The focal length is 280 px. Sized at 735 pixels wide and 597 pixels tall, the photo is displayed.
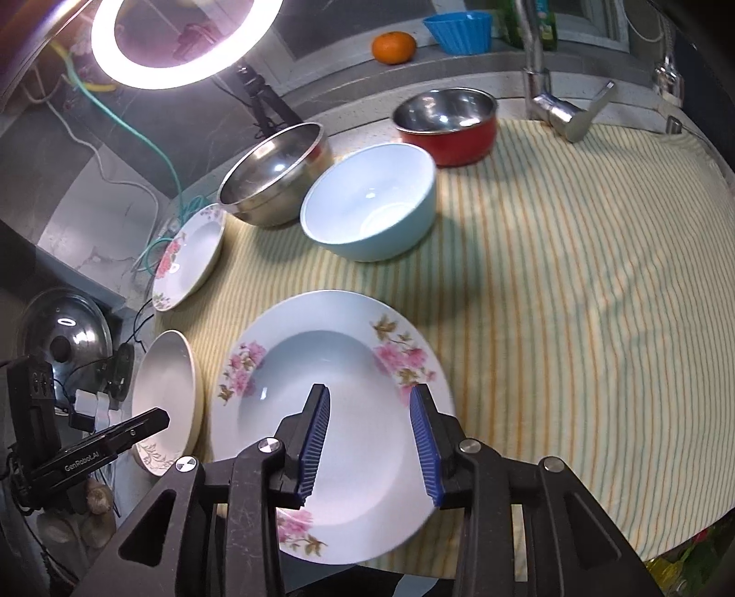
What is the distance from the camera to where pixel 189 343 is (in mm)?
325

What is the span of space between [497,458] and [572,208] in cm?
24.1

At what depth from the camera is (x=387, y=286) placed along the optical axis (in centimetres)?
23.7

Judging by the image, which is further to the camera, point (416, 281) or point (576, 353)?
point (416, 281)

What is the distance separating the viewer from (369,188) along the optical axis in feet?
0.825

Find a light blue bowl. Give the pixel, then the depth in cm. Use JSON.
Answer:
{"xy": [368, 203], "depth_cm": 25.0}

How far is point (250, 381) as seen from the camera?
0.231m

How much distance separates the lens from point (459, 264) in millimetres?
218

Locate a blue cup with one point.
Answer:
[460, 30]

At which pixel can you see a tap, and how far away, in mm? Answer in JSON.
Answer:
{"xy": [566, 115], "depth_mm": 190}

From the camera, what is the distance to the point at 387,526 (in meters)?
0.144

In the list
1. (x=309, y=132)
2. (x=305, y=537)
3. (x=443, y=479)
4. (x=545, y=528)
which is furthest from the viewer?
(x=309, y=132)

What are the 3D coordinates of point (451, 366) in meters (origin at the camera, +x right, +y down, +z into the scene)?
(0.059, 0.034, 0.193)

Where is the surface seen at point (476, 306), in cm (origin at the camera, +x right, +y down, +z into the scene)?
(8.1, -0.9, 20.2)

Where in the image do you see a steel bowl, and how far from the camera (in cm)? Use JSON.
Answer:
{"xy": [276, 180], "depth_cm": 24.5}

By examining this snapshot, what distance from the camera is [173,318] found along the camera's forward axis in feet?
1.189

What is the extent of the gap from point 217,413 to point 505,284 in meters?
0.269

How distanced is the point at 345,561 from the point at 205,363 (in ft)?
0.866

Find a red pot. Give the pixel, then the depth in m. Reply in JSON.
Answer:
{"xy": [449, 122], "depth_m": 0.256}

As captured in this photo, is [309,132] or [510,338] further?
[309,132]

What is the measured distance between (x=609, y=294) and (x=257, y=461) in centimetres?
24.4

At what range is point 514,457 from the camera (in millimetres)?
153

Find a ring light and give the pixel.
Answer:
(184, 42)
